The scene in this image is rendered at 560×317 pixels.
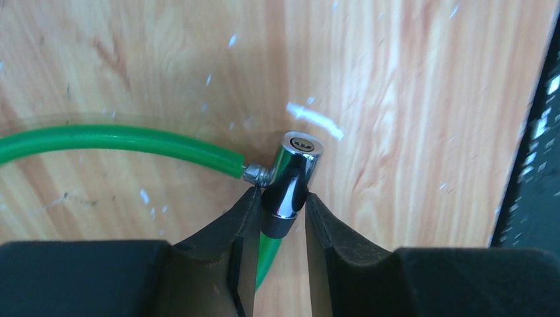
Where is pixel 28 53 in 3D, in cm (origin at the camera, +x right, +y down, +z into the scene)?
(-11.7, -4.9, 12.8)

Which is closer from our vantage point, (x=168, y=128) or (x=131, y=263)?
(x=131, y=263)

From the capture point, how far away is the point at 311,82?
137mm

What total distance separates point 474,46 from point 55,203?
237mm

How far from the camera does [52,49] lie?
0.419ft

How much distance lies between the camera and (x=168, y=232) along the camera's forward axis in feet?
0.575

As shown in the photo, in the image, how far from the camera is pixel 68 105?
139 mm

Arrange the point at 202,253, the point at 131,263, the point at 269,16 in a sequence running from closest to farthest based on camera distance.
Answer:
the point at 131,263, the point at 202,253, the point at 269,16

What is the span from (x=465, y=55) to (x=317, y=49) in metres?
0.071

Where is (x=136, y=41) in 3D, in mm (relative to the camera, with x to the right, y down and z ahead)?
(-67, -54, 127)

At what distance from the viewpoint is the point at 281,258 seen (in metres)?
0.188

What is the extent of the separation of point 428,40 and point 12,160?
0.214 m

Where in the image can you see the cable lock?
(119, 139)

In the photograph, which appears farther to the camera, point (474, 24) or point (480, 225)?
point (480, 225)

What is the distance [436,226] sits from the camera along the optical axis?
0.179 metres

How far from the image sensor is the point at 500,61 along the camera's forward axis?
0.135m

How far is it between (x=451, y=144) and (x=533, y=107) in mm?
44

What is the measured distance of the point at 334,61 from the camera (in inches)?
5.24
